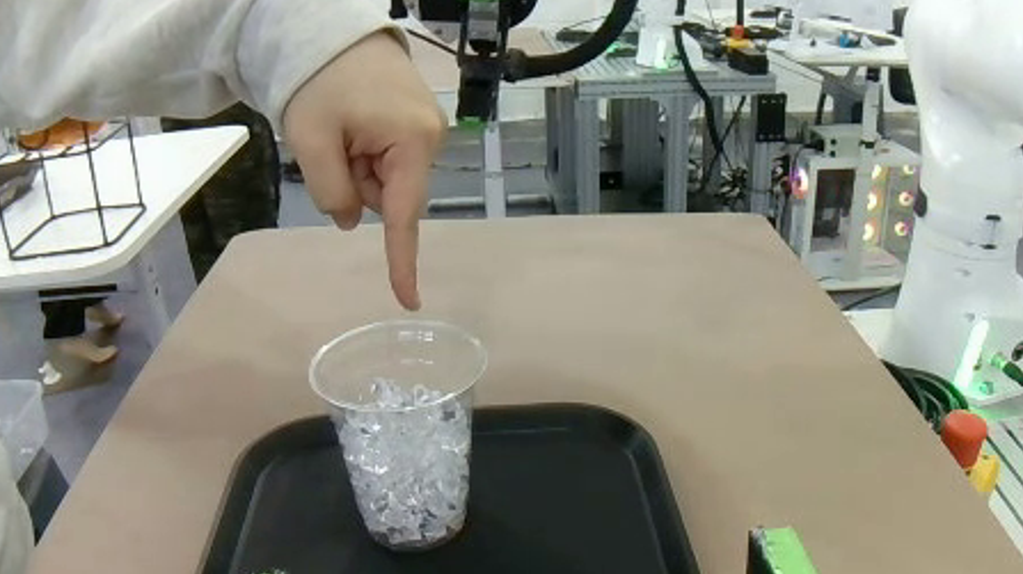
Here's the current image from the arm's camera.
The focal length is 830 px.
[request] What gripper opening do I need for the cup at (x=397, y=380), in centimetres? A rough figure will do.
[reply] Roughly 7 centimetres.
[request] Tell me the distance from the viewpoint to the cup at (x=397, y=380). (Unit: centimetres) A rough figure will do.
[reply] About 46 centimetres.
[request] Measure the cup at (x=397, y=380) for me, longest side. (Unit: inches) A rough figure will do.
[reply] close to 5 inches
